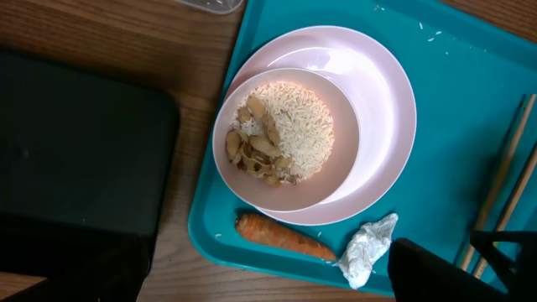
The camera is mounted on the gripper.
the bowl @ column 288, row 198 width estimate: 12 cm
